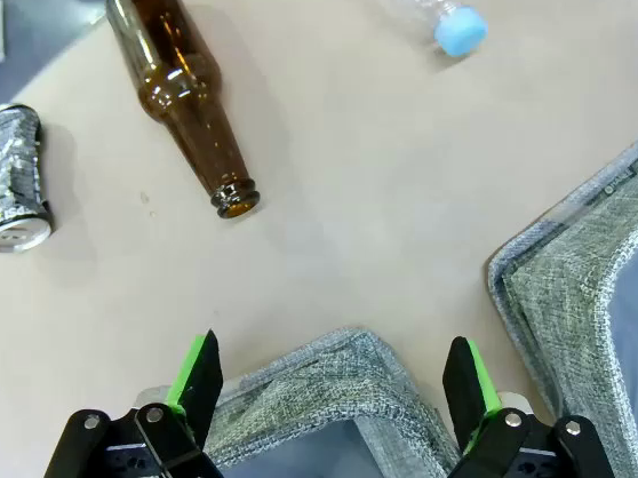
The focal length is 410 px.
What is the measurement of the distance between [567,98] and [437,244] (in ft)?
0.460

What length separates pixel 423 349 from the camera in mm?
231

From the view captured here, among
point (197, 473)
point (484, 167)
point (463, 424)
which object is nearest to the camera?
point (197, 473)

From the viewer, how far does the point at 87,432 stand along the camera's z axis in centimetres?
8.5

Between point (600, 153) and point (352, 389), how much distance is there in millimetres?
225

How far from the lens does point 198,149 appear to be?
0.230 meters

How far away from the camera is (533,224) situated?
230 millimetres

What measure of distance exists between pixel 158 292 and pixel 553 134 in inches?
10.94

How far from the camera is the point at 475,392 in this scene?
0.108 m

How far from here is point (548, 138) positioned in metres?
0.235

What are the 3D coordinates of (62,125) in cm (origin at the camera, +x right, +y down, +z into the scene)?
(-20.4, -9.2, 27.9)

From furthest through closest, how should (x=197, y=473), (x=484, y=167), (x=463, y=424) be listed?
(x=484, y=167)
(x=463, y=424)
(x=197, y=473)

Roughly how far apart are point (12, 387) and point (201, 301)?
201mm

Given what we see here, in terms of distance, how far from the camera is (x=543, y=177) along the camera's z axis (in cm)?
23.3

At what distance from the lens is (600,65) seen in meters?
0.235

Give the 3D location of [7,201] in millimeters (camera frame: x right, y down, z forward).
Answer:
(-214, -27, 228)

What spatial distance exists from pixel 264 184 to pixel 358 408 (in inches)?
6.20

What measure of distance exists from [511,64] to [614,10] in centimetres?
13.0

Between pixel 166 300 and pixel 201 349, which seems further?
pixel 166 300

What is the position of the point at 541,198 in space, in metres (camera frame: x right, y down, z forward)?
(0.138, -0.026, 0.232)

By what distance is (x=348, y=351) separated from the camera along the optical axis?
22.8 centimetres

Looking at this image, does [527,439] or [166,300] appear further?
[166,300]

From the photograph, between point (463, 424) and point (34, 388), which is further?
point (34, 388)
